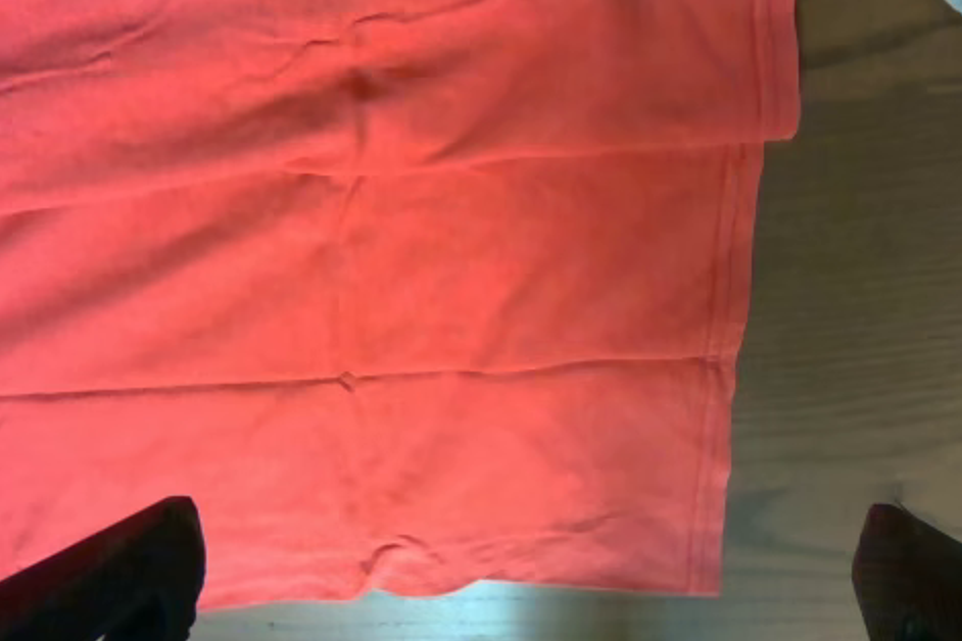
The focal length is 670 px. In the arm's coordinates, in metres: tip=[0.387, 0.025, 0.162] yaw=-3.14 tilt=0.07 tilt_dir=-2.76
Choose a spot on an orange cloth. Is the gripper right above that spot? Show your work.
Orange cloth: pixel (319, 192)
Where the gripper would land: (504, 224)
Gap right in the image ~ -0.069 m
Gap up in the image ~ 0.013 m
Image right, in the arm's axes = (cos(yaw), sin(yaw)) = (cos(-3.14), sin(-3.14)) = (-1.000, -0.002)
Image up, in the arm's axes = (-sin(yaw), cos(yaw)) = (0.002, -1.000)
Move = gap right * image right + gap up * image up = -0.069 * (-1.000, -0.002) + 0.013 * (0.002, -1.000) = (0.069, -0.013) m
Target = tip + move = (0.387, 0.025) + (0.069, -0.013) = (0.456, 0.012) m
Length of the move = sqrt(0.069**2 + (-0.013)**2) = 0.070 m
Lined up (within 0.02 m)? 0.070 >= 0.02, so no
